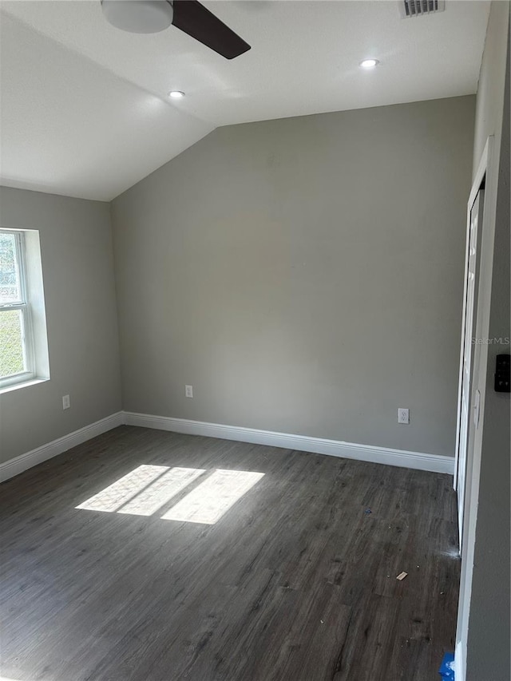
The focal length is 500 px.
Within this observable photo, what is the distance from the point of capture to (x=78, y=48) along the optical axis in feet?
8.13

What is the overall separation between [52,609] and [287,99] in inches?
127

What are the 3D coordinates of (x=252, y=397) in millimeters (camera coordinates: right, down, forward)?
(-24, 488, 4254)

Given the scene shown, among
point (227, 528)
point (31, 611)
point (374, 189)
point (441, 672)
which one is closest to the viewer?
point (441, 672)

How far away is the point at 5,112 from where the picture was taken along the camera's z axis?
8.97 ft

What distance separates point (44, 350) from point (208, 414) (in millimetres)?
1471

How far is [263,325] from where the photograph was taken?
4.11 meters

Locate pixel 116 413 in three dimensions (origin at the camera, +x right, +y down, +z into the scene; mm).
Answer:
(-1326, 703, 4801)

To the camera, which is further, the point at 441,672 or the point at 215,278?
the point at 215,278

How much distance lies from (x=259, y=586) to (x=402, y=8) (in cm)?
269

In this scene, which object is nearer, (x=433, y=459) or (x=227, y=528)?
(x=227, y=528)

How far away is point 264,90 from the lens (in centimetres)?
313

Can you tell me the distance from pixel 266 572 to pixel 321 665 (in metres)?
0.64

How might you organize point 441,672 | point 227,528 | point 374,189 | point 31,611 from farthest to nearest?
point 374,189 > point 227,528 > point 31,611 > point 441,672

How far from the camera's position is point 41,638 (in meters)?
2.14

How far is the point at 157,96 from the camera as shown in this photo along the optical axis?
126 inches

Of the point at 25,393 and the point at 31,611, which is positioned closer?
the point at 31,611

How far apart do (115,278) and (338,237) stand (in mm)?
2139

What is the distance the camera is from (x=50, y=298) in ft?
13.1

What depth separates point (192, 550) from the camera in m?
2.76

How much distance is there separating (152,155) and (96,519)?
9.02ft

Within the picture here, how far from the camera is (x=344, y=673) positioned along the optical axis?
6.30 ft

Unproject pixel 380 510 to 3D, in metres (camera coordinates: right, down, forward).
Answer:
(0.79, 1.07, 3.15)
